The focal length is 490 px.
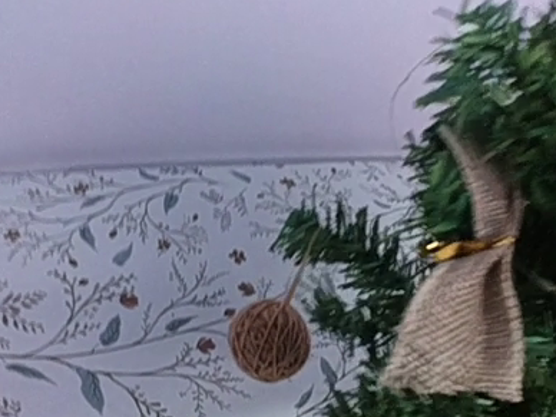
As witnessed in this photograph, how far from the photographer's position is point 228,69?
1.689 feet

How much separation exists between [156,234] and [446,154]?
0.343m

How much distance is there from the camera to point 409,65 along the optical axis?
616 millimetres

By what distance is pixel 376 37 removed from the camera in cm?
56.3

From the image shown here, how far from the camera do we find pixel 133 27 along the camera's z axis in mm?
437

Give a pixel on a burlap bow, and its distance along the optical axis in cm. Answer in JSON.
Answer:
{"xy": [465, 300], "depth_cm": 12.5}

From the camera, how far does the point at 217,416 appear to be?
33.2 centimetres

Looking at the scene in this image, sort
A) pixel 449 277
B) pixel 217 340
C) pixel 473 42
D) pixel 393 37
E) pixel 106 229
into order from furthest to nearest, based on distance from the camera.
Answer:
pixel 393 37, pixel 106 229, pixel 217 340, pixel 473 42, pixel 449 277

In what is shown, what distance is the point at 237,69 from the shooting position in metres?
0.519

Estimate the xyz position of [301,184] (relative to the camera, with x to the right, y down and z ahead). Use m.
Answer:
(0.028, -0.029, 0.584)

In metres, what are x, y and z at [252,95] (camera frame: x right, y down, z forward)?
(-0.030, -0.130, 0.551)

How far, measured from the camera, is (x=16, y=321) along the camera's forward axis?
1.108ft

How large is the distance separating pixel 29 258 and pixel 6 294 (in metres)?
0.043

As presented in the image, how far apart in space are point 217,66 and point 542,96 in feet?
1.364

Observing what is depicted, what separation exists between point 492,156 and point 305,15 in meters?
0.407

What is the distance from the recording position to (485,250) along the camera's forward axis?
136 millimetres

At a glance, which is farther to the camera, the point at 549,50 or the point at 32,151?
the point at 32,151

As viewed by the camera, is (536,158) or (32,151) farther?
(32,151)

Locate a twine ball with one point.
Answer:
[271,341]
